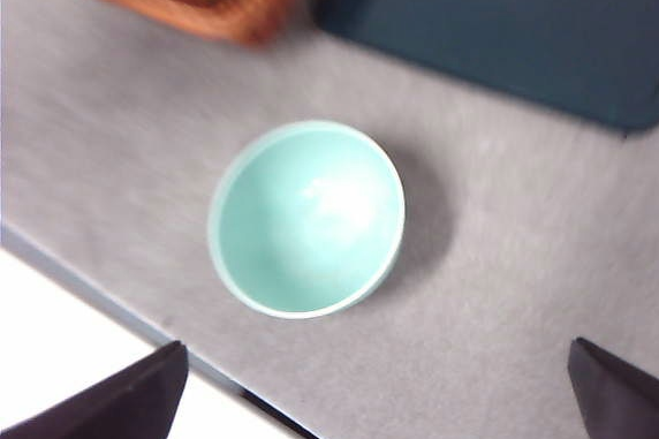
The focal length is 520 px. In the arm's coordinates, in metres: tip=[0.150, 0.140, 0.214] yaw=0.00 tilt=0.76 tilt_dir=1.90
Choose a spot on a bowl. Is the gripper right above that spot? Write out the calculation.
Bowl: pixel (307, 219)
Where the gripper would land: (477, 392)
Offset right in the picture ~ -0.106 m
Offset up in the picture ~ 0.112 m
Picture right, in the arm's axes = (cos(yaw), sin(yaw)) = (cos(0.00), sin(0.00)) = (1.000, 0.000)
Picture up, in the arm's axes = (-sin(yaw), cos(yaw)) = (0.000, 1.000)
Move = offset right * picture right + offset up * picture up = -0.106 * (1.000, 0.000) + 0.112 * (0.000, 1.000) = (-0.106, 0.112) m
Target = tip + move = (0.150, 0.140) + (-0.106, 0.112) = (0.044, 0.252) m
Length of the move = sqrt((-0.106)**2 + 0.112**2) = 0.154 m
Lined up (within 0.02 m)? 0.154 >= 0.02, so no
